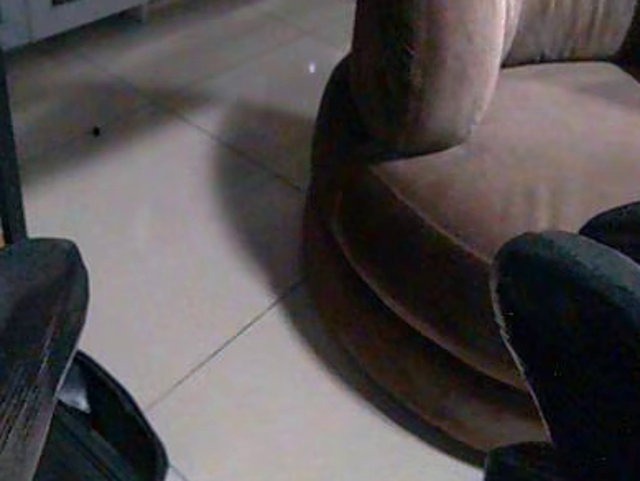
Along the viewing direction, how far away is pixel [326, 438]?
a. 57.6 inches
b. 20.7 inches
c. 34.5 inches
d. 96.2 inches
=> c
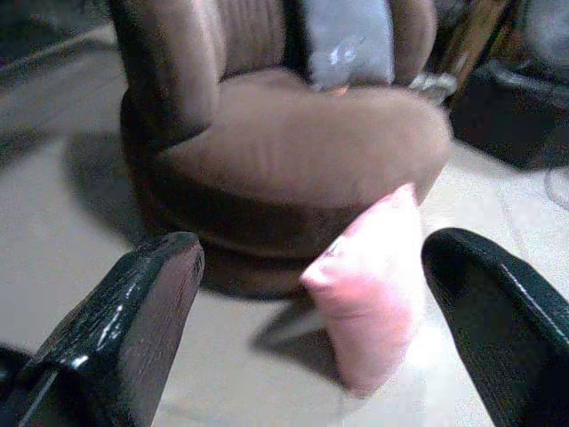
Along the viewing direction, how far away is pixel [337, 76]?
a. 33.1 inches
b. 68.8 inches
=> a
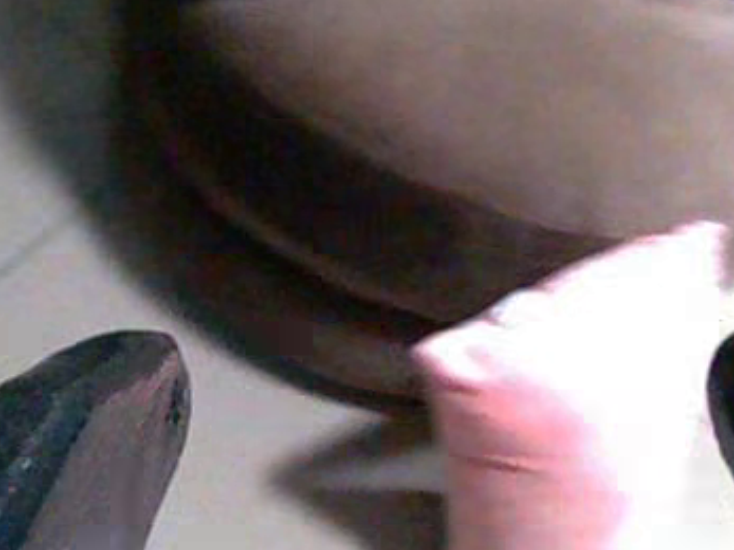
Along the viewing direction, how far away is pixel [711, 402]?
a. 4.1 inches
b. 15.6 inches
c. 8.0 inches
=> a
